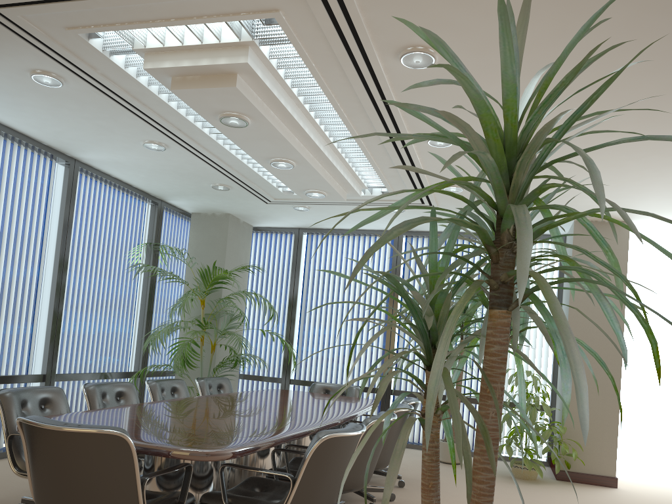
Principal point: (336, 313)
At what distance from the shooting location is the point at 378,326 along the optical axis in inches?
328

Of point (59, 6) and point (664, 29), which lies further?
point (59, 6)

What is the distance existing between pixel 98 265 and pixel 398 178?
3.56 m

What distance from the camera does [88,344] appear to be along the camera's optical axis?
667cm

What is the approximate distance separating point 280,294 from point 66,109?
4586mm

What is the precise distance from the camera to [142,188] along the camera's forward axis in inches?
278

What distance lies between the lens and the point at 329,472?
10.4 ft

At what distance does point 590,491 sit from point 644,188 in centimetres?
319

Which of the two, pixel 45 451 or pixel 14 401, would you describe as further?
pixel 14 401

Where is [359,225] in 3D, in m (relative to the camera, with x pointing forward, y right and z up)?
(1.41, 0.06, 0.22)

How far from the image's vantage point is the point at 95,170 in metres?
6.38

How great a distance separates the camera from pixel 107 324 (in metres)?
6.98

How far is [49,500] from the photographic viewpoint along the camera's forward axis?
9.00 feet

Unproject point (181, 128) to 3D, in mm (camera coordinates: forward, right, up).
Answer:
(4900, -1309, 1569)

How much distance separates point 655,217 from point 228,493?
116 inches

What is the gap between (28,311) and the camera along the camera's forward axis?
5.80 m

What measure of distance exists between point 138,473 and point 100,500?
0.21m

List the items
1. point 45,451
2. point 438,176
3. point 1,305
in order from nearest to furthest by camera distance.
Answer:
point 438,176 → point 45,451 → point 1,305

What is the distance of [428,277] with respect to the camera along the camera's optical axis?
1.38 metres

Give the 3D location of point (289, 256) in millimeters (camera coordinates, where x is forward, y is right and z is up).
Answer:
(8867, -709, 868)

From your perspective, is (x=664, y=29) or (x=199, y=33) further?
(x=199, y=33)

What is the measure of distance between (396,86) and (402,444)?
10.6 feet

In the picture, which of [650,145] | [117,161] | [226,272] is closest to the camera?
[650,145]
